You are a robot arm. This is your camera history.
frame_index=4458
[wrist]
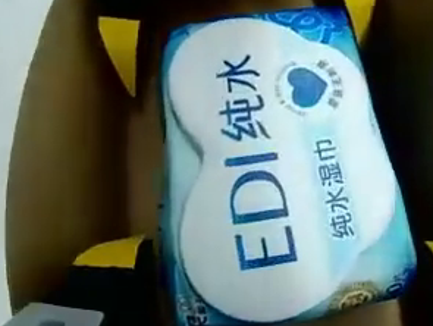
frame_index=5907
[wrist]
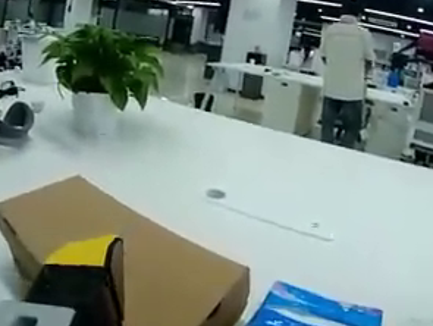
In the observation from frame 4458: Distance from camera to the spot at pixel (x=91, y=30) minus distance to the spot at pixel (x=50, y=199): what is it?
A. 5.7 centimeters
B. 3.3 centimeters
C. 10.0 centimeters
B
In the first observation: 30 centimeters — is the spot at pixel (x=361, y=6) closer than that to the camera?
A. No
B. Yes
B
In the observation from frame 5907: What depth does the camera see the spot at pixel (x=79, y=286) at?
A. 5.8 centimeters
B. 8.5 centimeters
B
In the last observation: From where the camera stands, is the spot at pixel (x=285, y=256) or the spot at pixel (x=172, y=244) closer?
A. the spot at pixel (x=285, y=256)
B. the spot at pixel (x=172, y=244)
B
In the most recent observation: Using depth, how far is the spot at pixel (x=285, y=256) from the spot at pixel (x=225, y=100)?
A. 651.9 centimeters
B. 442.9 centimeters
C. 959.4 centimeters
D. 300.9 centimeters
B
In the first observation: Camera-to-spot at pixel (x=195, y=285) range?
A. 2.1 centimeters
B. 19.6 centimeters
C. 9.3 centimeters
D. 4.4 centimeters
C
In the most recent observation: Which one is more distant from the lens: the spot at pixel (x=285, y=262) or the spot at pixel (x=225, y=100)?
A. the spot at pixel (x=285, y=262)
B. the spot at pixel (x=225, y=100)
B
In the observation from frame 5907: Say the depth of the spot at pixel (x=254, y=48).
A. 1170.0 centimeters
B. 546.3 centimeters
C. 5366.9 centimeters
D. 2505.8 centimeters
B
